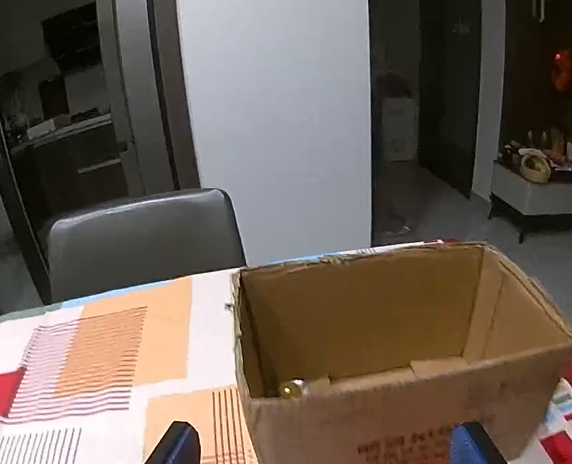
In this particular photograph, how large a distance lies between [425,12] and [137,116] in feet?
8.601

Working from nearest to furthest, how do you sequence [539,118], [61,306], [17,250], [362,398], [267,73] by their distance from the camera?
[362,398] → [61,306] → [267,73] → [17,250] → [539,118]

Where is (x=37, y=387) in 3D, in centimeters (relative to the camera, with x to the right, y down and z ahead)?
(-33.6, 18.3, 43.8)

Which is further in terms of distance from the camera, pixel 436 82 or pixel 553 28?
pixel 436 82

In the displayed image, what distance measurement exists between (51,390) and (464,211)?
2571 mm

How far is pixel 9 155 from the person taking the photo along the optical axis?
1.289 meters

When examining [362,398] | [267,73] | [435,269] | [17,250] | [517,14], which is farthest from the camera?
[517,14]

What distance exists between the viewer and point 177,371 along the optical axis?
0.446m

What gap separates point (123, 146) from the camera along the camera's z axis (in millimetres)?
1504

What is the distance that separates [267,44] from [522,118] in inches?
69.95

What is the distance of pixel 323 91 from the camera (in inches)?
50.74

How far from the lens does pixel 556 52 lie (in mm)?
1947

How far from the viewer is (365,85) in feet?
4.248

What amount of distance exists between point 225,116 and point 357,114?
17.13 inches

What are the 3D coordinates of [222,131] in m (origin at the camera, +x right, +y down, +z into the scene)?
(-0.209, -0.334, 1.301)

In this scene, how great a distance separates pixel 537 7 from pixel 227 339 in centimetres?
249.6

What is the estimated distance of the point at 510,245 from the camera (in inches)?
81.44

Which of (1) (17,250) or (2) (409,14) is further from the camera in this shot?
(2) (409,14)

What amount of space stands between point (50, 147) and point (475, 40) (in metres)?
3.249

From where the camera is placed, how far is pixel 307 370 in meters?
0.387

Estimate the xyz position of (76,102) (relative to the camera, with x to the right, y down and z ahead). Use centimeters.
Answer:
(-186.8, -124.6, 321.2)

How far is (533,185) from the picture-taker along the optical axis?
1.927 metres

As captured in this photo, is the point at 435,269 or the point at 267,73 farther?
the point at 267,73
